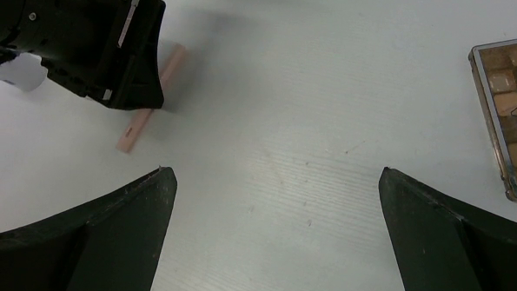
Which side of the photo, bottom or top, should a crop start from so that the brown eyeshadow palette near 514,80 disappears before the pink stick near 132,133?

top

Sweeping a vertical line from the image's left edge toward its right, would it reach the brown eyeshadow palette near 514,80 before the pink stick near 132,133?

no

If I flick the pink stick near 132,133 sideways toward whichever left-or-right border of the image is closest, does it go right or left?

left

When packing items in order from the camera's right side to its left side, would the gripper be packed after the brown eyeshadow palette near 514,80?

yes

